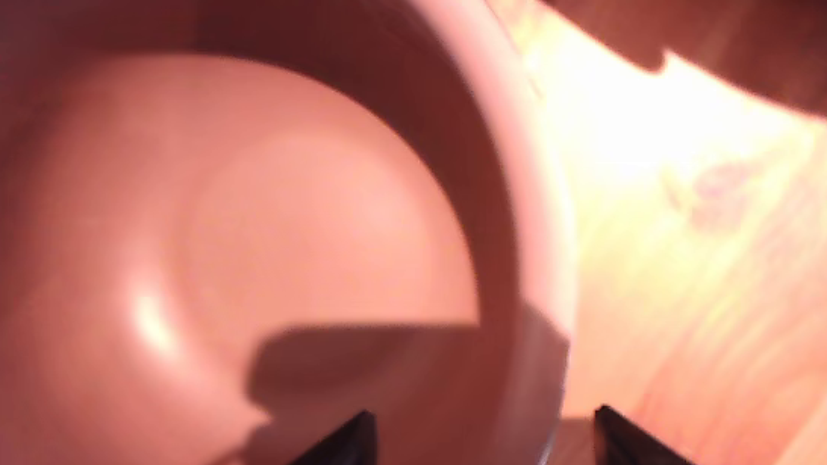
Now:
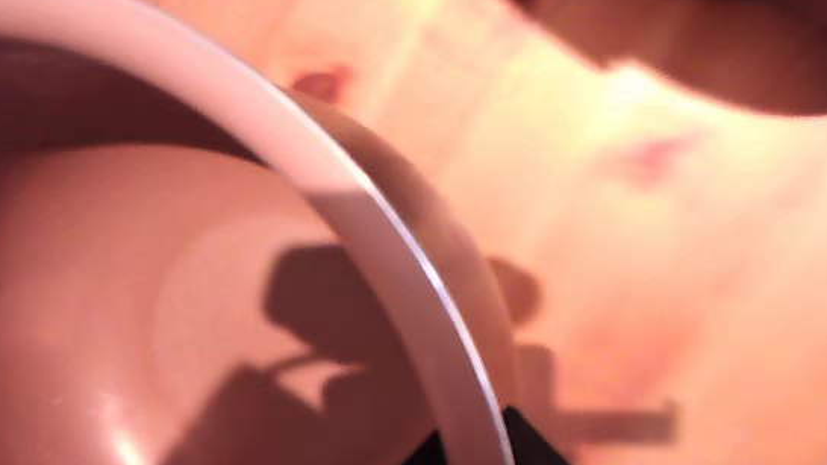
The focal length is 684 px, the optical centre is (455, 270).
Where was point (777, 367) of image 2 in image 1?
out of view
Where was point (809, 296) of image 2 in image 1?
out of view
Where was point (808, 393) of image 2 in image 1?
out of view
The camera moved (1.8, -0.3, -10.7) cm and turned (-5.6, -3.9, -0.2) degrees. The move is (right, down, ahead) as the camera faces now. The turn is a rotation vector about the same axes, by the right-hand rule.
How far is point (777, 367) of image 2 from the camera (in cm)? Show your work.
Same point in image 1: out of view, so can't triangulate
Depth by eye: about 26.5 cm
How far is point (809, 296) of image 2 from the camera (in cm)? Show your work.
Same point in image 1: out of view, so can't triangulate
Depth by eye: about 25.8 cm
